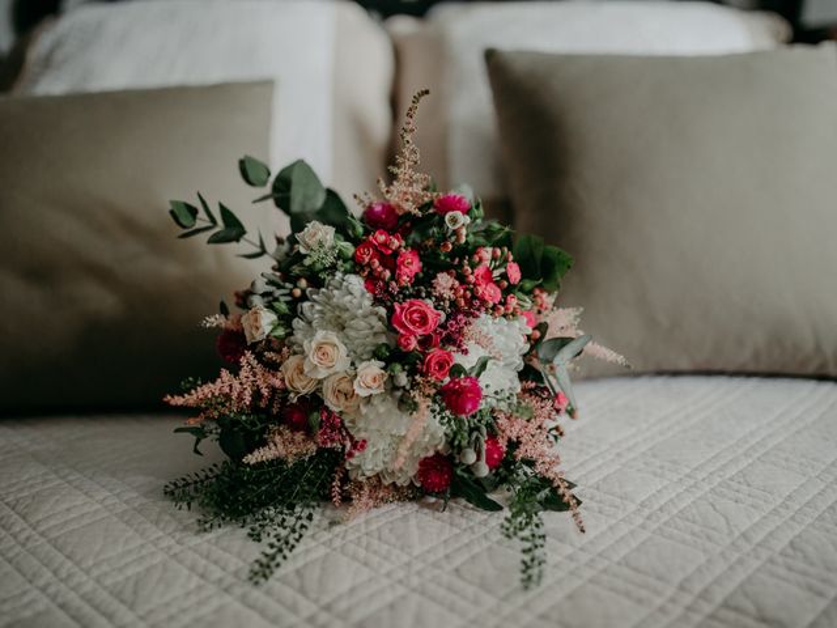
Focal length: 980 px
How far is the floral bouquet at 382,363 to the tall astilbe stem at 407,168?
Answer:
Around 17.3 cm
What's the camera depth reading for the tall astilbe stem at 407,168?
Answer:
Around 84.2 cm
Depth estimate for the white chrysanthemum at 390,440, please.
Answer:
Around 80.3 cm
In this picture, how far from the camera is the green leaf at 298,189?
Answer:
Around 93.4 cm
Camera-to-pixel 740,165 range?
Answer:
Around 103.1 cm
